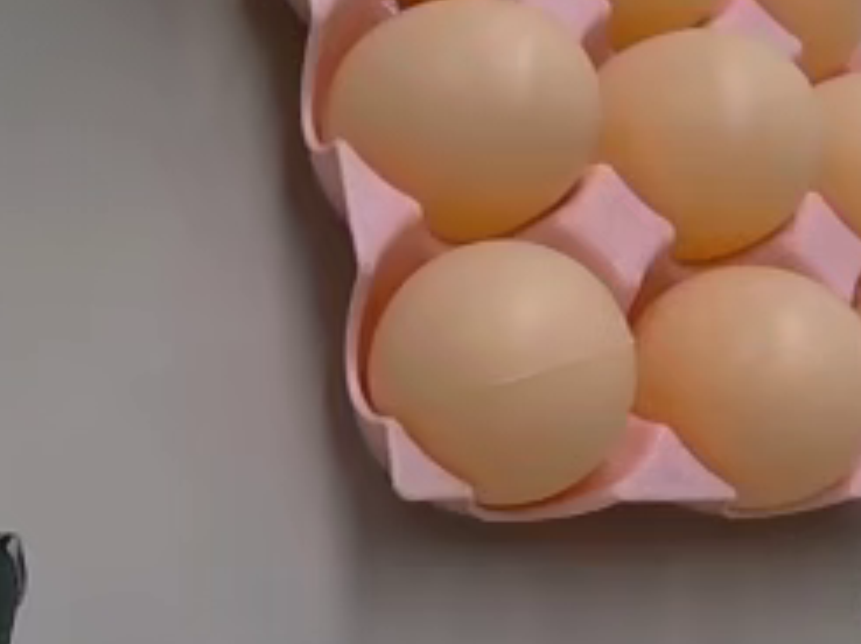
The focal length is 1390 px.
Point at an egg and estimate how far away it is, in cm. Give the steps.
Position in the image: (502, 362)
Edge pixels: (414, 278), (609, 453)
Apparent size = sqrt((609 - 414)**2 + (453 - 278)**2) = 262 px
Actual size ~ 3.8 cm
Depth = focal length * actual size / apparent size = 1390 * 3.8 / 262 = 20.2 cm
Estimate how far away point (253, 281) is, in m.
0.23
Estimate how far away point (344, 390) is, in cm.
22.6
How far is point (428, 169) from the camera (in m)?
0.21
